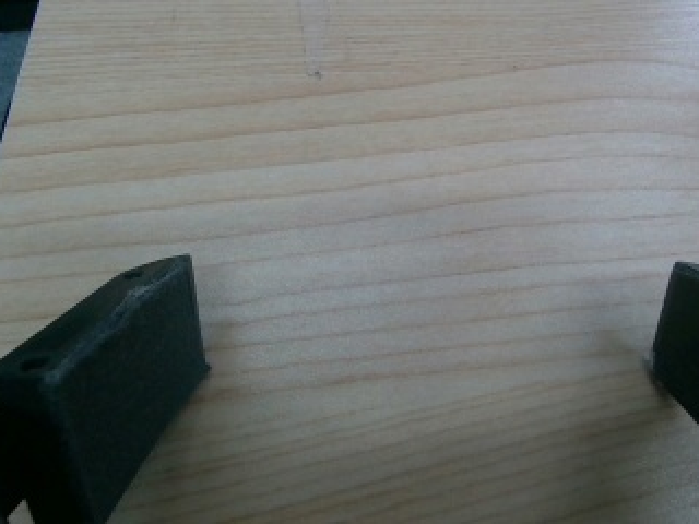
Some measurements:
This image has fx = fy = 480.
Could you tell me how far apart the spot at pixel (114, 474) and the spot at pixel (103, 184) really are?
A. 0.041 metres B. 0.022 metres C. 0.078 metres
C.
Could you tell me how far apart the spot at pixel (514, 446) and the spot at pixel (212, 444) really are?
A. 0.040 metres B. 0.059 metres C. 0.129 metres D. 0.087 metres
B.
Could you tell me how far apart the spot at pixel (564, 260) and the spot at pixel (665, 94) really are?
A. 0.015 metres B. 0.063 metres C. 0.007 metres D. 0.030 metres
B.
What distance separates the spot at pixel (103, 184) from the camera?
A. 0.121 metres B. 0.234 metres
A.
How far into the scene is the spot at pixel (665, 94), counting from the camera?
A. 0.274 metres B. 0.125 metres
B.
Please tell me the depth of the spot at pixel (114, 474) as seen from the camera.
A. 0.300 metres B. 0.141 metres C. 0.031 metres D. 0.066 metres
D.
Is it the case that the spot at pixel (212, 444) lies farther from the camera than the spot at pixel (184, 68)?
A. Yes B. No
B.
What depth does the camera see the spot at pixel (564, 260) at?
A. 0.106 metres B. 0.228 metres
A.
